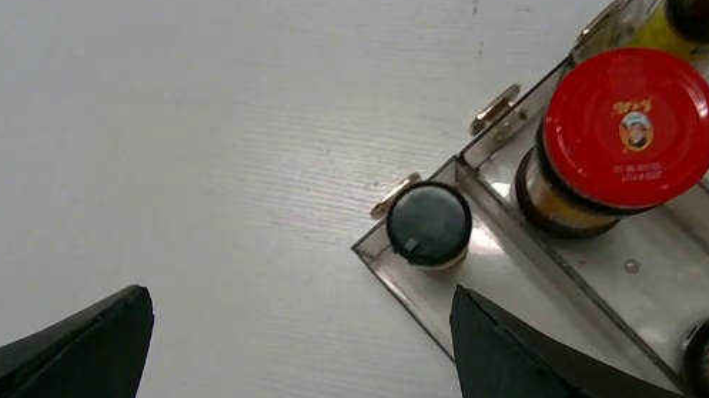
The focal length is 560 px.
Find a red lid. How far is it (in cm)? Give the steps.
Position in the image: (632, 129)
Opposite edges: (631, 49), (631, 207)
Span in the image = 207 - 49 = 158 px
Actual span ≈ 6.4 cm
Distance from the camera = focal length * actual span / span in the image = 560 * 6.4 / 158 = 22.7 cm
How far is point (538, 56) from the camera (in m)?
0.368
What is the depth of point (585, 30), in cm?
32.0
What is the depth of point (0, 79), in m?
0.468
